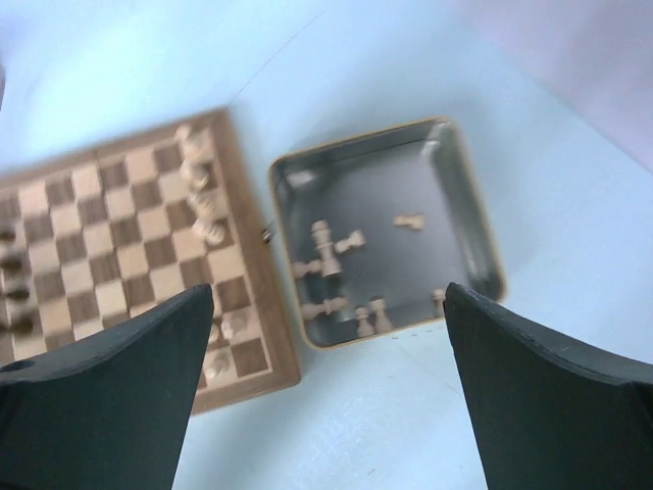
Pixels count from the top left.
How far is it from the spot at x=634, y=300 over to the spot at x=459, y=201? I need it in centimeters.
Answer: 19.4 centimeters
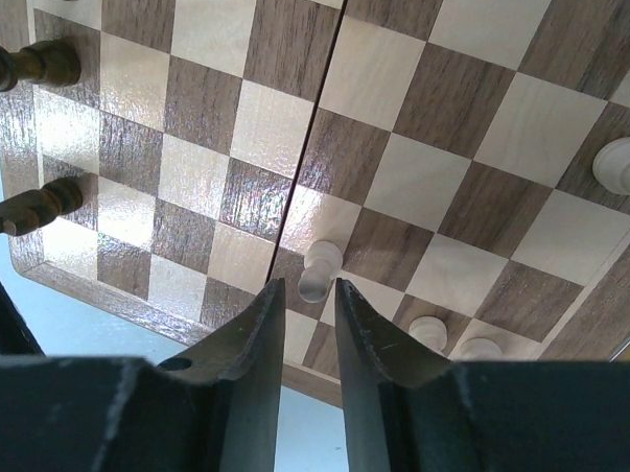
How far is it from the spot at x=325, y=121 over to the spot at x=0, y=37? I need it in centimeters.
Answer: 14.0 centimeters
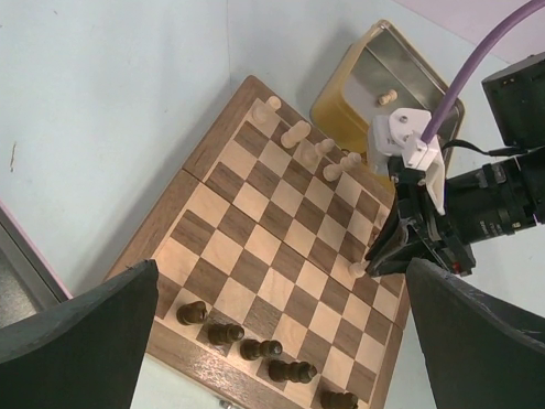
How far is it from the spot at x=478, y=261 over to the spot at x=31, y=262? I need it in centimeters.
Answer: 54.9 centimeters
